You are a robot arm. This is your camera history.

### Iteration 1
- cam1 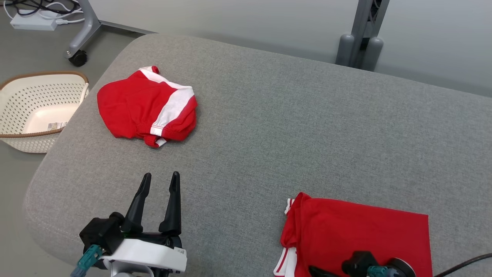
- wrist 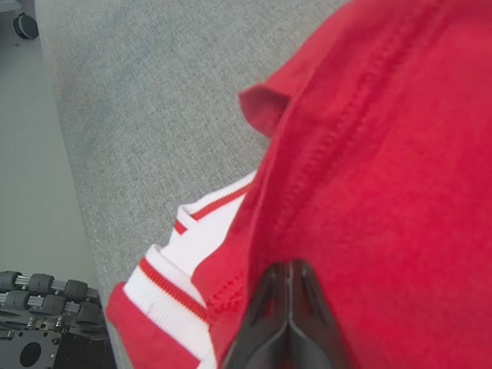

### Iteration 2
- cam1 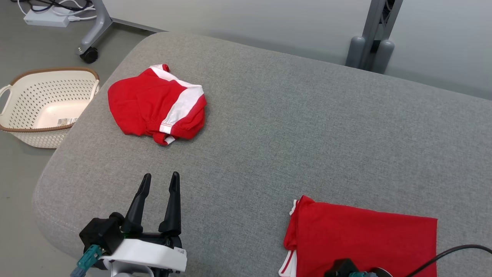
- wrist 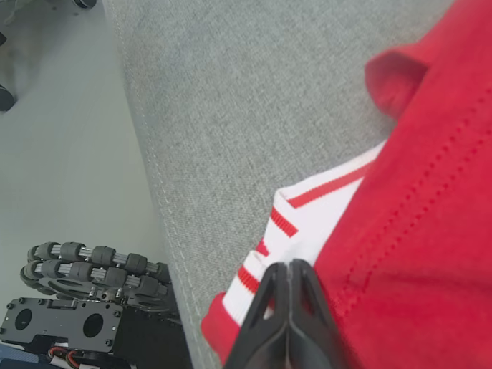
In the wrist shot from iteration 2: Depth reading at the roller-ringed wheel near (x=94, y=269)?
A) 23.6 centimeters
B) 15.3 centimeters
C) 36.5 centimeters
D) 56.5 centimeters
C) 36.5 centimeters
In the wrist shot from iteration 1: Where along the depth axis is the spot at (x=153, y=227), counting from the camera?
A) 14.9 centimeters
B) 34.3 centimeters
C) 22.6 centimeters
A) 14.9 centimeters
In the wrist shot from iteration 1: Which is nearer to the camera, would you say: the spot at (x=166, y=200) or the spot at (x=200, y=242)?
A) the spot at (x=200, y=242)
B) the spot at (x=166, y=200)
A) the spot at (x=200, y=242)
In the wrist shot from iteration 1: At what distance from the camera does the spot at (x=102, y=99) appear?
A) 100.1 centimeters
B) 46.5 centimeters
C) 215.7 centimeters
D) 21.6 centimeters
D) 21.6 centimeters
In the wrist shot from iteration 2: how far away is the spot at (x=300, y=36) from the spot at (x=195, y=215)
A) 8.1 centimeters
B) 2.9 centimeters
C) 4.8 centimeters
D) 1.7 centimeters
A) 8.1 centimeters
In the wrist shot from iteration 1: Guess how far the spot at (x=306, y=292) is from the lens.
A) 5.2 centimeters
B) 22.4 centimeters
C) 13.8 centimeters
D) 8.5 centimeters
D) 8.5 centimeters
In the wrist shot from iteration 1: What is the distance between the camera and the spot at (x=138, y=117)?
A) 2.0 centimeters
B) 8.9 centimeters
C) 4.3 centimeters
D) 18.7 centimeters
D) 18.7 centimeters
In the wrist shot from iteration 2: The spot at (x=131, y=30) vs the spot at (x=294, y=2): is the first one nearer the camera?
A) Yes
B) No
B) No
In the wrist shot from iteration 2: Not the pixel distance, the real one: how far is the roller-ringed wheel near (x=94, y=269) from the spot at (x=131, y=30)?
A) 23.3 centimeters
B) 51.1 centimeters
A) 23.3 centimeters
